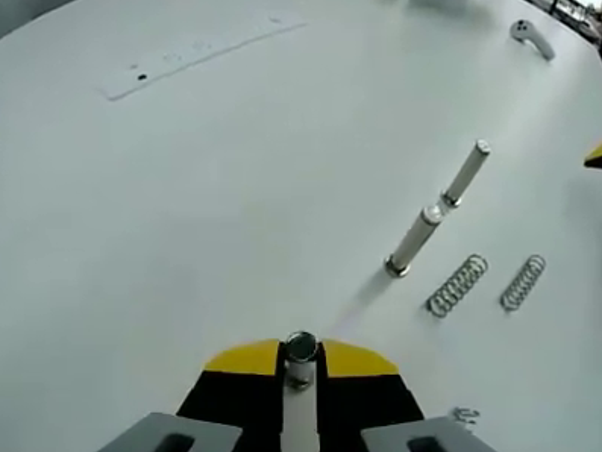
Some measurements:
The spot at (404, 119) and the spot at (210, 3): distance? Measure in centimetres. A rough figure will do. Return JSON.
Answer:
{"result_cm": 41}
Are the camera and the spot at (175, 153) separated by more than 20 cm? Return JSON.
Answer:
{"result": true}
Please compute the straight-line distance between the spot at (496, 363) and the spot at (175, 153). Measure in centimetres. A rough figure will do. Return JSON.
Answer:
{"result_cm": 28}
